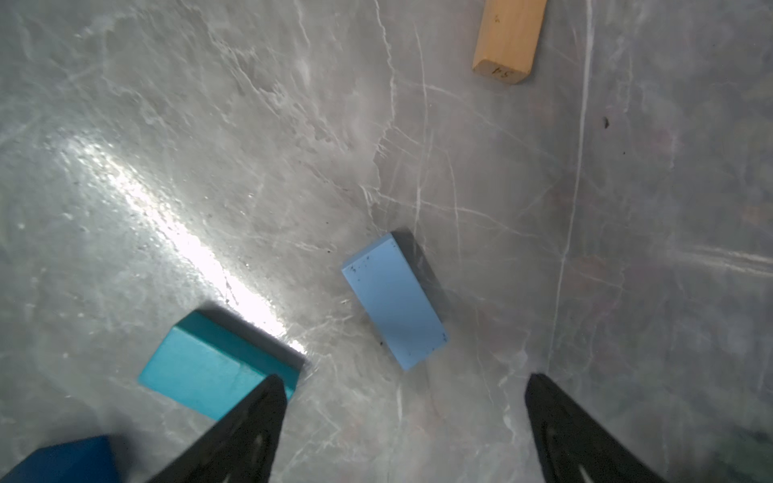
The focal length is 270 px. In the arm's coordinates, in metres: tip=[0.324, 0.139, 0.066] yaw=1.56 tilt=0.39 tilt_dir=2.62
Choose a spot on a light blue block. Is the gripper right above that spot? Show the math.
Light blue block: at (382, 280)
Spot straight below the gripper: (383, 336)
Offset right in the picture ≈ 0.000 m
Offset up in the picture ≈ 0.027 m
Picture right, in the arm's axes = (cos(yaw), sin(yaw)) = (cos(1.56), sin(1.56)) = (0.011, 1.000)
Picture up, in the arm's axes = (-sin(yaw), cos(yaw)) = (-1.000, 0.011)
Move = offset right · picture right + offset up · picture up = 0.000 · (0.011, 1.000) + 0.027 · (-1.000, 0.011) = (-0.027, 0.000) m
Goal = tip + move = (0.324, 0.139) + (-0.027, 0.000) = (0.297, 0.139) m
Distance to move = √((-0.027)² + 0.000²) = 0.027 m
Lined up (within 0.02 m)? 0.027 ≥ 0.02, so no
